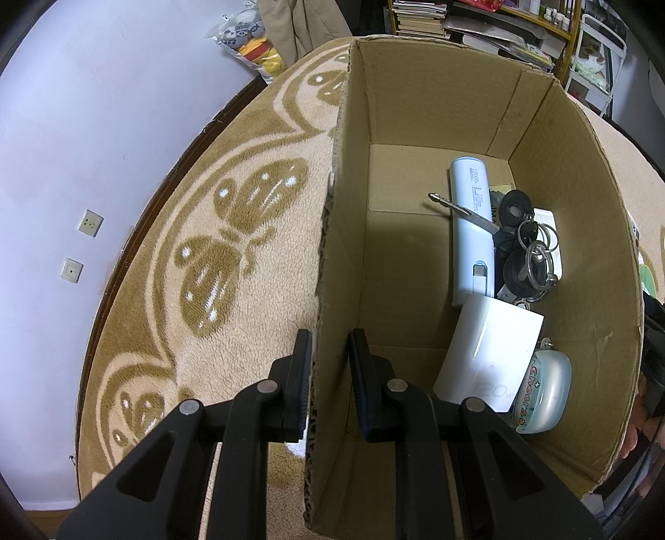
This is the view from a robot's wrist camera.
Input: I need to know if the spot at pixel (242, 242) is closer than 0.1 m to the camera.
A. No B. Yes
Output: A
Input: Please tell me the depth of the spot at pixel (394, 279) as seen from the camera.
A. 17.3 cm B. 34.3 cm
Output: A
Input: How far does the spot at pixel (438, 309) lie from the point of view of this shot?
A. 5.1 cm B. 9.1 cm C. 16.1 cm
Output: C
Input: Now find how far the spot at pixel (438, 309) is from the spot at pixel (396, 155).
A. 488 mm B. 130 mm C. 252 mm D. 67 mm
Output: B
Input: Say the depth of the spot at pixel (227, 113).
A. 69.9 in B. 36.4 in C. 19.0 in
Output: B
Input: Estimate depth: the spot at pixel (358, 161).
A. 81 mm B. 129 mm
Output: B
